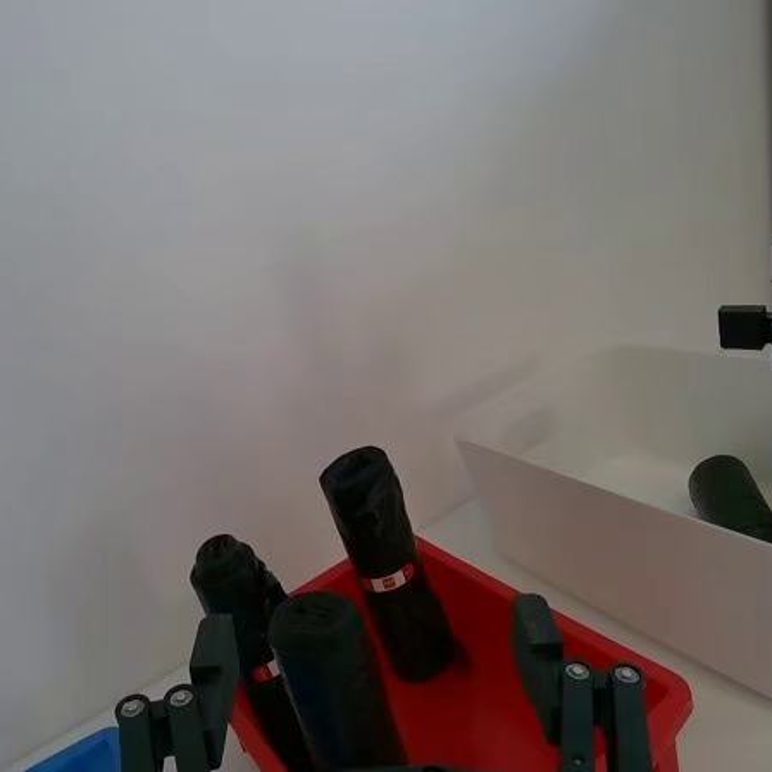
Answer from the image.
the black roll at column 361, row 483 end-to-end length = 15.7 centimeters
the black roll at column 361, row 483 width, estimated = 3.8 centimeters
direct distance the black roll at column 361, row 483–the white box at column 581, row 457 = 29.6 centimeters
sensor-to-black roll at column 361, row 483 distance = 39.2 centimeters
camera depth of the white box at column 581, row 457 = 60.8 centimeters
